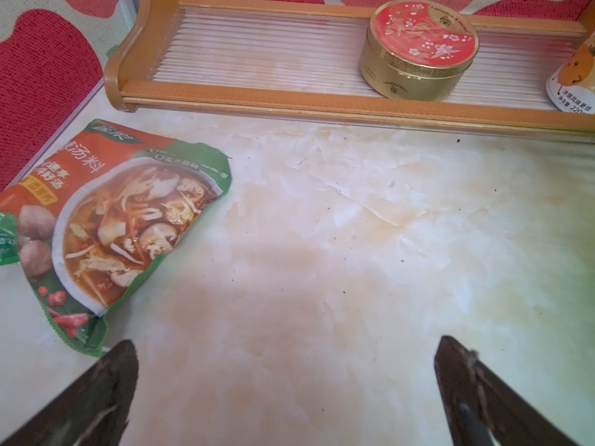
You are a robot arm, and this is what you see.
Q1. Distance and direction, both horizontal and vertical, from the gripper's aim to the can located at x=423, y=41? (in cm)
A1. Right 12.4 cm, up 7.7 cm.

Q2. What's the forward offset of the can located at x=423, y=41 from the fingertips along the tool axis? (in cm)
A2. 22.3 cm.

